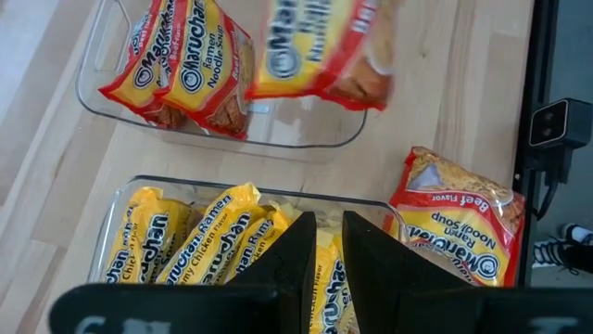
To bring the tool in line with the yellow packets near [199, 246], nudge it left.
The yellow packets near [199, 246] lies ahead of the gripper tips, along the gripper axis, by 9.9 cm.
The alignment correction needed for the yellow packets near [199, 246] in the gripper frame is 8.7 cm to the left and 7.7 cm down.
